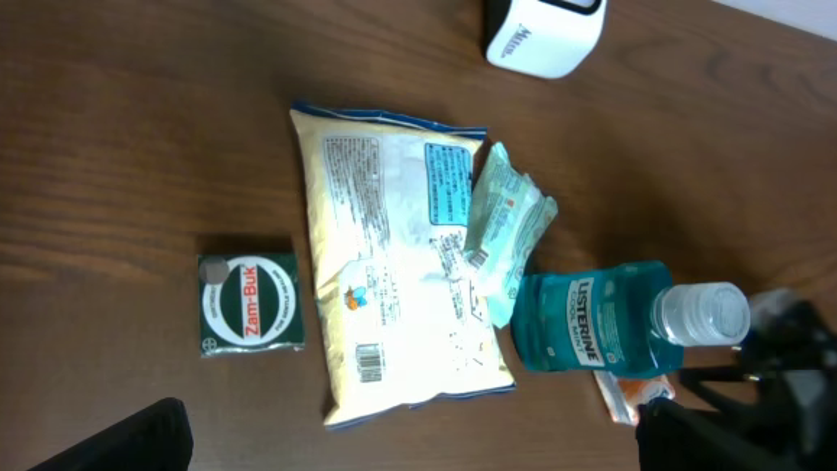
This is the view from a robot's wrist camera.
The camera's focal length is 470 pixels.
gripper axis vs the teal wipes packet seen at (513,211): inside 5.1cm? Return a boolean.
Answer: false
Left or right of the claw is the green Zam-Buk box seen at (250,283)? Reply in plain English.
Answer: Left for the green Zam-Buk box seen at (250,283).
What depth does the camera see the blue Listerine bottle seen at (610,320) at, in cm? Reply in plain English.
Answer: Close to 28.9cm.
What is the current distance between the fingertips and the white snack bag seen at (404,315), in cm? Reply in plain English.
Answer: About 21.2cm.
